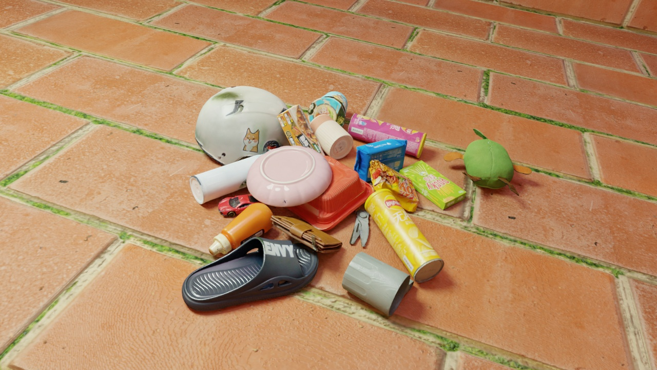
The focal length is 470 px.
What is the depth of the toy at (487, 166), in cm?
123.8
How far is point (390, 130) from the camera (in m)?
1.280
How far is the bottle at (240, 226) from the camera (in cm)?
96.6
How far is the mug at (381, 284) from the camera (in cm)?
89.7
